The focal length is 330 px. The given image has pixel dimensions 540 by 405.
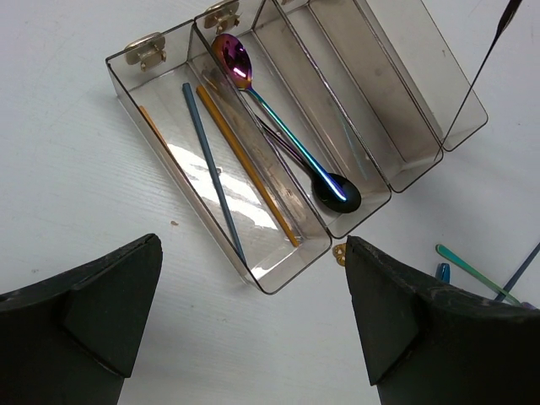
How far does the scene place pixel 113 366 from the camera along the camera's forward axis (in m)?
0.103

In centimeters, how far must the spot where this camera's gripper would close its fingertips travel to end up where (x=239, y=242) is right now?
18.1

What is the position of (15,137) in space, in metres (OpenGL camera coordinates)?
(-0.214, 0.059, -0.282)

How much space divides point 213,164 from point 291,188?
8.3cm

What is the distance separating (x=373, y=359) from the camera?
11.0cm

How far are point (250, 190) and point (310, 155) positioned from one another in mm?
74

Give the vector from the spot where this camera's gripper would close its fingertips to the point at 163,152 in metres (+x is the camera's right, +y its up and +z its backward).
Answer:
(-0.081, 0.063, -0.136)

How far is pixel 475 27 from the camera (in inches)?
17.85

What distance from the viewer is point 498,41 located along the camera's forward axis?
464mm

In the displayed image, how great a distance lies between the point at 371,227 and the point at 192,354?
23.1cm

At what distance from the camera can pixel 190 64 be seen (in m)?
0.327

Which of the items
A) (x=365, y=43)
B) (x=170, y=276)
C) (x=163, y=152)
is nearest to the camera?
(x=163, y=152)

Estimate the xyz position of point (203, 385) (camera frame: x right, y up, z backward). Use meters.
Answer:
(-0.056, -0.169, -0.309)

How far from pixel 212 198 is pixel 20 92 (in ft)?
0.626

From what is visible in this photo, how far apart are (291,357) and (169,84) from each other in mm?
299

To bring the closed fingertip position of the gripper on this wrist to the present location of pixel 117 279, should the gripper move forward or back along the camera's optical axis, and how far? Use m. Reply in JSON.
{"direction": "back", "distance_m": 0.044}

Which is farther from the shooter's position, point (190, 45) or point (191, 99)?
point (191, 99)

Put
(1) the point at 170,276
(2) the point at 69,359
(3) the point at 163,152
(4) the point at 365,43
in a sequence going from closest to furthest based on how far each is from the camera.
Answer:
(2) the point at 69,359, (3) the point at 163,152, (1) the point at 170,276, (4) the point at 365,43

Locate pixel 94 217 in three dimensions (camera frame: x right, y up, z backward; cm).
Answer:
(-15.2, -1.0, -29.5)

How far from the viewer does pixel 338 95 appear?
1.241ft

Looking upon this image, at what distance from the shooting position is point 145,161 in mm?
312

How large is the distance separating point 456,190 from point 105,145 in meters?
0.409

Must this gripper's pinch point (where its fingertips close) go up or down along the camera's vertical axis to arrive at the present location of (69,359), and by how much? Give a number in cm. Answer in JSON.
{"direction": "down", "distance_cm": 2.1}

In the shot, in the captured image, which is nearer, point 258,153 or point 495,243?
point 258,153

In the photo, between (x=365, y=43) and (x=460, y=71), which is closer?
(x=460, y=71)

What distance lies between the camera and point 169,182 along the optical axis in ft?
1.038

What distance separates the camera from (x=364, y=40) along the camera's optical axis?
396 millimetres
